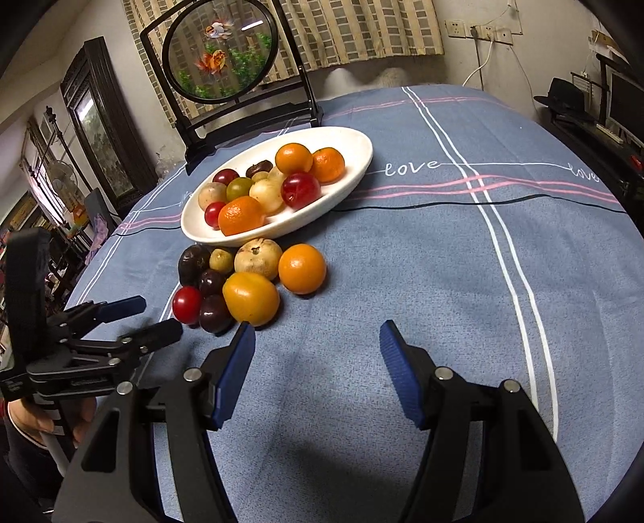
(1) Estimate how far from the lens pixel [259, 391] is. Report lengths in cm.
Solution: 14 centimeters
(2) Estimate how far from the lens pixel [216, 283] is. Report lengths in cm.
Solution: 20 centimeters
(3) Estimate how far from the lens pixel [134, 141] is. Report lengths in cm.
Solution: 113 centimeters
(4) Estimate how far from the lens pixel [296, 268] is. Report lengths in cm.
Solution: 17 centimeters
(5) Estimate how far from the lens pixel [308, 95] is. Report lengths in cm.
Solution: 45 centimeters
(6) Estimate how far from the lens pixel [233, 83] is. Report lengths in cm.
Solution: 44 centimeters
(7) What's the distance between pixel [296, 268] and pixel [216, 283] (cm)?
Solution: 8 centimeters
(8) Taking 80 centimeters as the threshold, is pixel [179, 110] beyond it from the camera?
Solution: no
